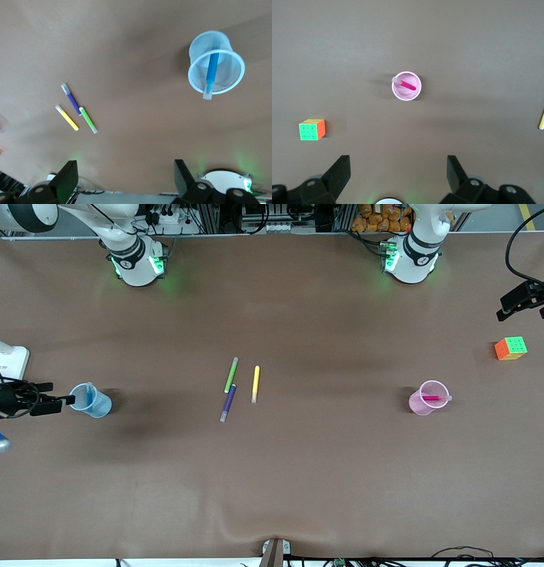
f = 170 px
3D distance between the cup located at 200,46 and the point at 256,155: 450 mm
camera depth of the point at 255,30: 311 mm
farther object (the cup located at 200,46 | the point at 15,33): the point at 15,33
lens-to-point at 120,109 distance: 545 mm
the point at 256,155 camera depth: 533 mm
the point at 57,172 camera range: 1087 mm
